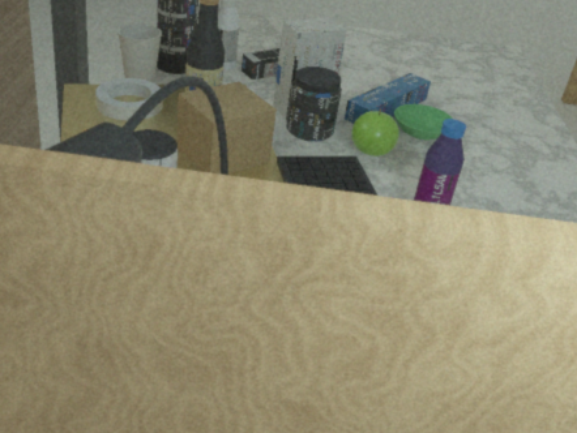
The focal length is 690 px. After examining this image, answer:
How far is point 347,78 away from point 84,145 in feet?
3.112

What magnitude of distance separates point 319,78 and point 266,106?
130mm

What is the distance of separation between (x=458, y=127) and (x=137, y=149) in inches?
20.12

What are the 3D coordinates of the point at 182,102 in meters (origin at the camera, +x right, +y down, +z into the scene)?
(-0.161, -0.173, 1.030)

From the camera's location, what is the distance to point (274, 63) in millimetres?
1333

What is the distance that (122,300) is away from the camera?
428 mm

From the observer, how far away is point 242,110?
3.314 feet

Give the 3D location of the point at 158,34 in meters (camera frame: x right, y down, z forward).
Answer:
(-0.238, -0.335, 1.240)

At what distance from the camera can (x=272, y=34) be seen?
153.2cm

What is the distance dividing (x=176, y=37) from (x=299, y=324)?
3.116ft

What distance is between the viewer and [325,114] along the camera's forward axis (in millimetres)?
1124

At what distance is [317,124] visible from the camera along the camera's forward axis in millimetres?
1131

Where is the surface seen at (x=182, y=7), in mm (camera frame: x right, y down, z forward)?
(-193, -382, 1232)

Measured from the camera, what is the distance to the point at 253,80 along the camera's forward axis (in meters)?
1.326

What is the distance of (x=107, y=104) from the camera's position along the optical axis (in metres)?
1.126

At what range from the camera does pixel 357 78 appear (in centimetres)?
138.7

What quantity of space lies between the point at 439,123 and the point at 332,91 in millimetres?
238
